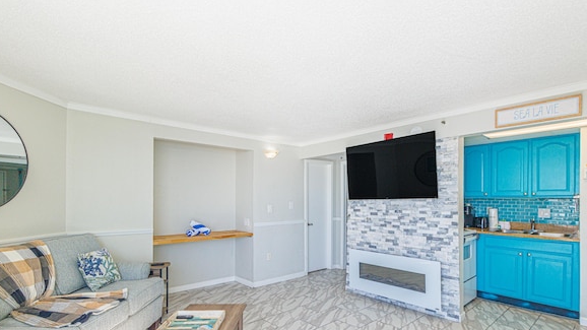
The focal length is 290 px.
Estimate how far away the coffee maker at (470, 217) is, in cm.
430.5
